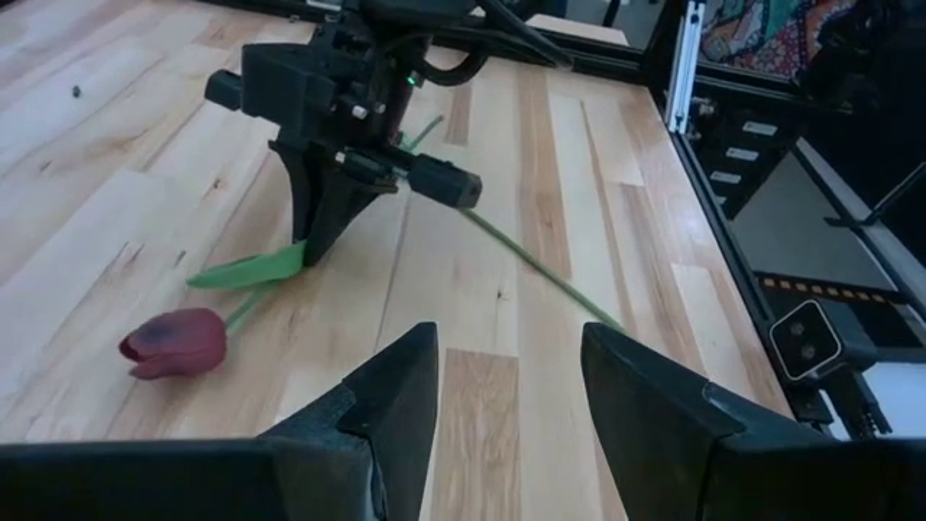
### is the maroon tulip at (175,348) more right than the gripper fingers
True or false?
false

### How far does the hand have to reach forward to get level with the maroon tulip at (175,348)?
111 mm

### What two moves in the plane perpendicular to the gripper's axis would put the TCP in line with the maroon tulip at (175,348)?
left 159 mm / down 65 mm

